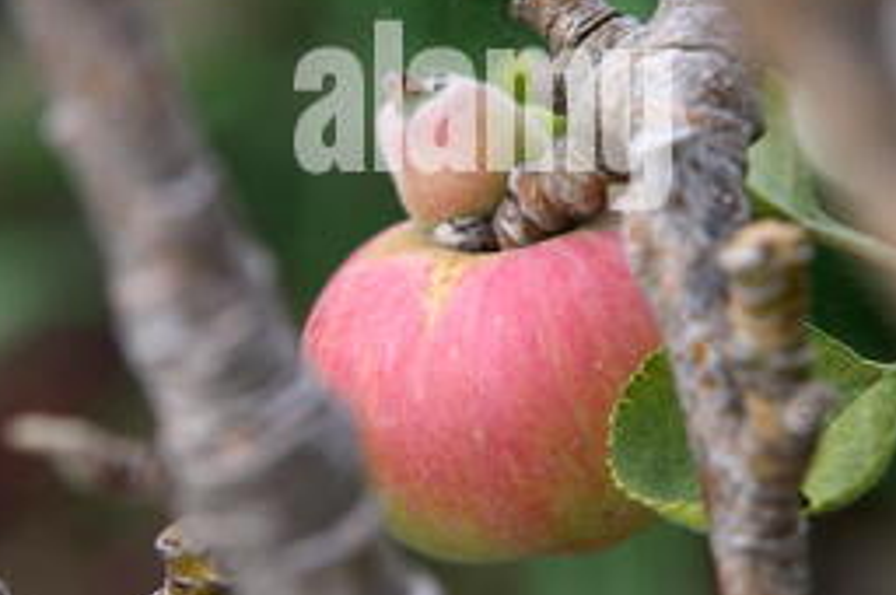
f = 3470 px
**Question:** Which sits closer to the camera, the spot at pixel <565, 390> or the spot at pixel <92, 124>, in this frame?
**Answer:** Between the spot at pixel <565, 390> and the spot at pixel <92, 124>, the one closer to the camera is the spot at pixel <92, 124>.

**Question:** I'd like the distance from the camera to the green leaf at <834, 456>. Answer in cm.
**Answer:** Relative to the camera, the green leaf at <834, 456> sits at a depth of 55.6 centimetres.

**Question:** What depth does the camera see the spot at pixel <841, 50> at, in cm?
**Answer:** Along the camera's viewing axis, the spot at pixel <841, 50> is 33.3 centimetres out.

